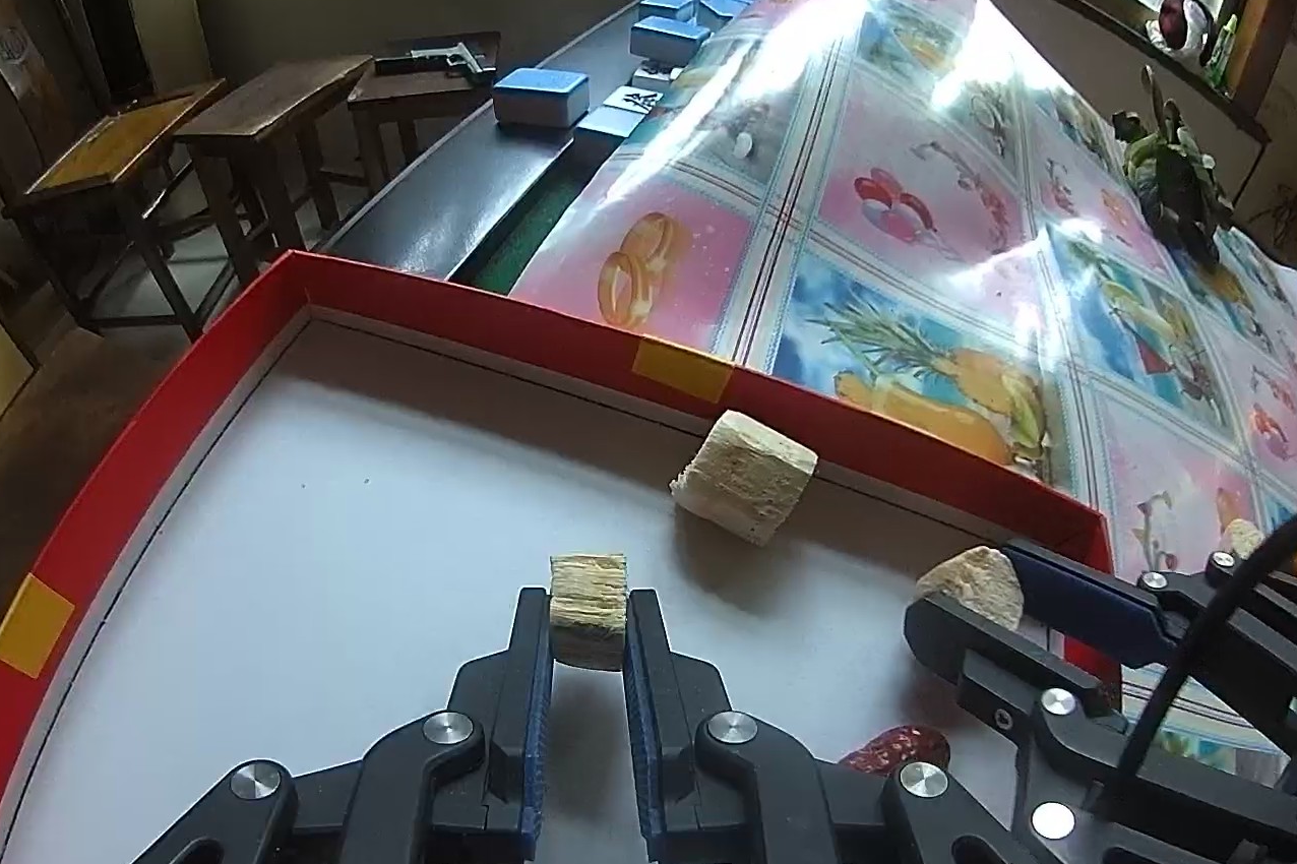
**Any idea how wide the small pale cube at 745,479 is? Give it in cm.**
2.5 centimetres

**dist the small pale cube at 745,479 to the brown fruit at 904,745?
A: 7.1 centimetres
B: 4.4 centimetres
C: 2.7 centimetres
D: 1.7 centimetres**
A

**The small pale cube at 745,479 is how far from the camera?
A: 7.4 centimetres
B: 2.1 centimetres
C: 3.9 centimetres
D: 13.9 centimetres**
D

